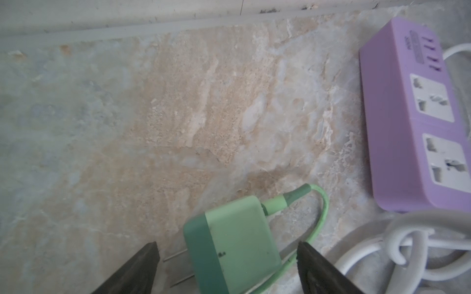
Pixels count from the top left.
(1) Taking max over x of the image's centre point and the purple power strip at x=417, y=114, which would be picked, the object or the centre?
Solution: the object
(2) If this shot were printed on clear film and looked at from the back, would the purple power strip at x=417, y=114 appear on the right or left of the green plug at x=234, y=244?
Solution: left
